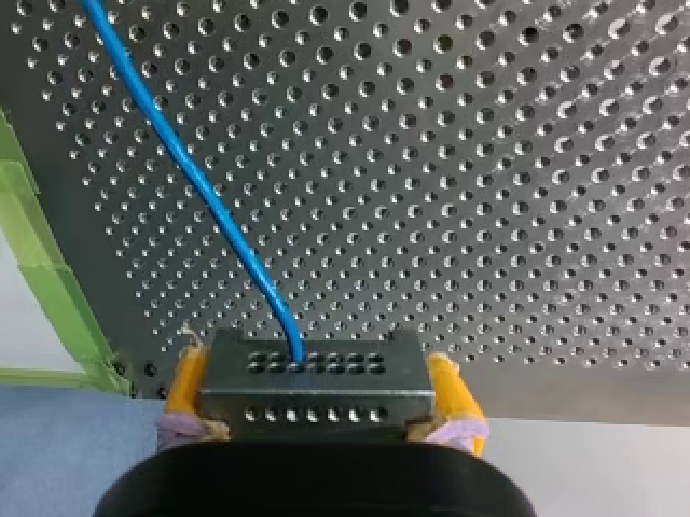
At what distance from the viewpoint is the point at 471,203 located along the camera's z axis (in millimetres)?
386

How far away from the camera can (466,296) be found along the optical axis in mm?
436

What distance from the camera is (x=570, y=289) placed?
41.7cm

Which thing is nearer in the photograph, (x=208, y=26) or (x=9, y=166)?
(x=208, y=26)

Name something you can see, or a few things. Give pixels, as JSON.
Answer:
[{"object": "blue cable", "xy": [192, 177]}, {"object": "grey perforated connector", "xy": [315, 384]}]

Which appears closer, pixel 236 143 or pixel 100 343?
pixel 236 143

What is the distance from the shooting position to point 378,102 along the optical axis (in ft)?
1.16

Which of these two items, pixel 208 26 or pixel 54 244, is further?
pixel 54 244

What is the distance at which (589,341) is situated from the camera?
1.455 ft

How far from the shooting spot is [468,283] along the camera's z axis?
0.43m

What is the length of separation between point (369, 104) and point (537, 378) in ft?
0.79

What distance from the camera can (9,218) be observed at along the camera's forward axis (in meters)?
0.45

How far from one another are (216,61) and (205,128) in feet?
0.14

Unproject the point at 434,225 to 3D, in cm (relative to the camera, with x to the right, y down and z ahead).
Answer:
(5.5, -2.0, 40.3)

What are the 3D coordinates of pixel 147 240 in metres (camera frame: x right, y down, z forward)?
(-0.136, -0.013, 0.442)

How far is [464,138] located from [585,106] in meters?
0.06

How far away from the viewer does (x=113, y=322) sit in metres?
0.51

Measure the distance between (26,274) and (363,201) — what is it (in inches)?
10.71
